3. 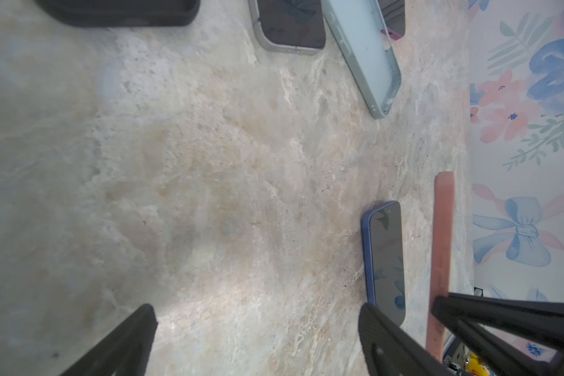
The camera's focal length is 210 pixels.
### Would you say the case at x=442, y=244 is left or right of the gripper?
Right

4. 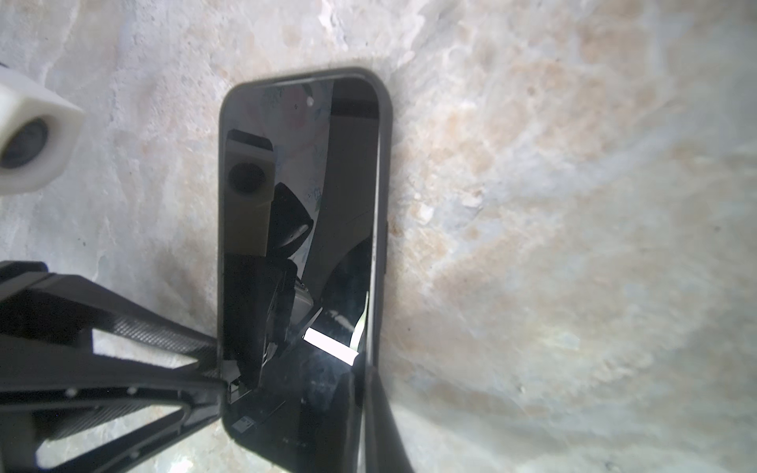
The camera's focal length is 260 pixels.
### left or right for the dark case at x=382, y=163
Right

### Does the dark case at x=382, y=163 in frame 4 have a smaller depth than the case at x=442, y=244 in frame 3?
Yes

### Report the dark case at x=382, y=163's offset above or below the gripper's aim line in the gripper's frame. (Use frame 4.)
67 millimetres up

